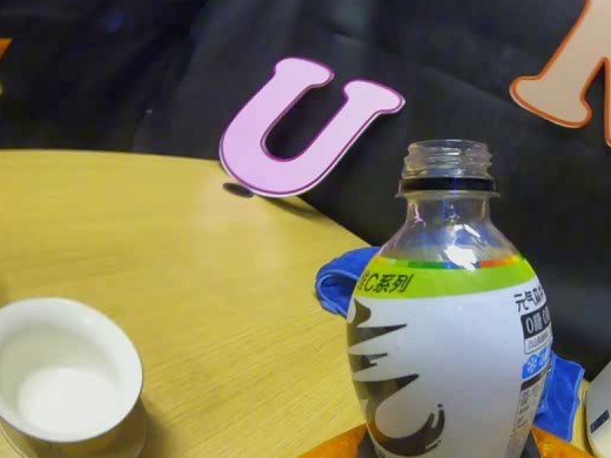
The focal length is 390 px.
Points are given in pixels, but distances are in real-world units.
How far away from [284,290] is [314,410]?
185mm

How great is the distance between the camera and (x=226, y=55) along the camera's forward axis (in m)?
0.80

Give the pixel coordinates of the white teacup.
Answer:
(58,382)

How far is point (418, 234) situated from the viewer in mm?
101

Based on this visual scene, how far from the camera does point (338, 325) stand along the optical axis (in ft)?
1.25

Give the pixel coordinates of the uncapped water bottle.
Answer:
(448,377)

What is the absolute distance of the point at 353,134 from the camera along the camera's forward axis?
0.63 metres

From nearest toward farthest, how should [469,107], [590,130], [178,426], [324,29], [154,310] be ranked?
[178,426]
[154,310]
[590,130]
[469,107]
[324,29]

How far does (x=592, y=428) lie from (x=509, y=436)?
1.139ft

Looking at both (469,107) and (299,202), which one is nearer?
(469,107)

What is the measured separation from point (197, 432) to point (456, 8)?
0.71 metres

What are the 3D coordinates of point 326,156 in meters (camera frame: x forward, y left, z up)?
(0.655, -0.030, 0.142)

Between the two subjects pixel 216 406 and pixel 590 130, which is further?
pixel 590 130

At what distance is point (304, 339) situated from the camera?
0.34 m

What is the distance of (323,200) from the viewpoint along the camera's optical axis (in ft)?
2.30

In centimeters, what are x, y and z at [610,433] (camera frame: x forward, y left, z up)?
(23.1, -28.7, -24.1)

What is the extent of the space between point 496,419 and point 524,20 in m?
0.63

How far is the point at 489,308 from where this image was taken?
0.08 m

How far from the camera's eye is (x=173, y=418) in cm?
20.8

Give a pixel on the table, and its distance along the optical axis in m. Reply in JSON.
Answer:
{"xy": [195, 236], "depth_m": 0.469}
